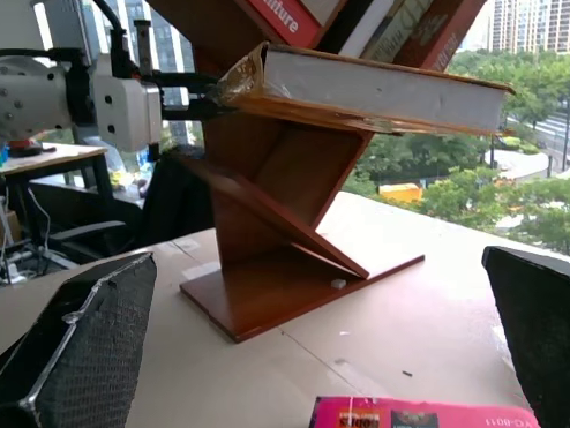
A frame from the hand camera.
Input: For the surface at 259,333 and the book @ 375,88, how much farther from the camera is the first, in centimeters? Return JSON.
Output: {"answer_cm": 20.8}
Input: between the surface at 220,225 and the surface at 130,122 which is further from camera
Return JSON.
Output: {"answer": "surface at 220,225"}
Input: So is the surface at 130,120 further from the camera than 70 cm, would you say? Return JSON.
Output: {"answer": false}
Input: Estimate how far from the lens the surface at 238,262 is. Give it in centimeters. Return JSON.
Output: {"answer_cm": 59.3}
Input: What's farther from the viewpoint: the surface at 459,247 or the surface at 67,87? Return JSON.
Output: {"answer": "surface at 459,247"}
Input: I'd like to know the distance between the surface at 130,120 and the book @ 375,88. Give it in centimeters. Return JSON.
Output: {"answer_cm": 16.1}
